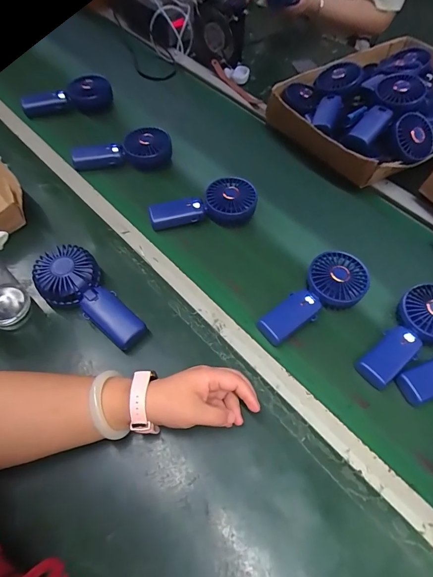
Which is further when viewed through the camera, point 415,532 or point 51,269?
point 51,269

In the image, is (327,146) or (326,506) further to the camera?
(327,146)

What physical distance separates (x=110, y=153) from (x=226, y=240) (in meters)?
0.25

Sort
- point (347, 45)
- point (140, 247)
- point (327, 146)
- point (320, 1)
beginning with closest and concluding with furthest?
1. point (140, 247)
2. point (327, 146)
3. point (320, 1)
4. point (347, 45)

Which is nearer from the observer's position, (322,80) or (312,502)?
(312,502)

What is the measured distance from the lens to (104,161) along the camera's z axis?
605 millimetres

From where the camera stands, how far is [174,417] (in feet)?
1.21

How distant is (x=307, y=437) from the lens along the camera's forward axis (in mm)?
425

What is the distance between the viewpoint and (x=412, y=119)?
2.094 feet

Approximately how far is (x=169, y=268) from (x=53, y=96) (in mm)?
386

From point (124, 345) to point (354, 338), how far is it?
1.037 feet

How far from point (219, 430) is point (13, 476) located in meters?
0.23

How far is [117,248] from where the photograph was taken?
0.53 metres

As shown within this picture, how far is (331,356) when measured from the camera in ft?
1.62

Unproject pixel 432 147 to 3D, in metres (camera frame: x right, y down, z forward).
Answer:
(0.397, -0.260, 0.645)

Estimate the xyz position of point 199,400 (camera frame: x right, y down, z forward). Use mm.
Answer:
(-18, 118, 370)

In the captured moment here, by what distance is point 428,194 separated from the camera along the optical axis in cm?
63.9

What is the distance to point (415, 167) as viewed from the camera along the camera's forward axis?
67.7 cm

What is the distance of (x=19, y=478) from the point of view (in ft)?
1.25

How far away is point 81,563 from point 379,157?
72.6 centimetres

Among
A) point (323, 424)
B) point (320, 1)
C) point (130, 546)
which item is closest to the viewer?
point (130, 546)

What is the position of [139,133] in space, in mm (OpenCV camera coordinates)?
(-130, -262, 594)

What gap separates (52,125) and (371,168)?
1.945 ft
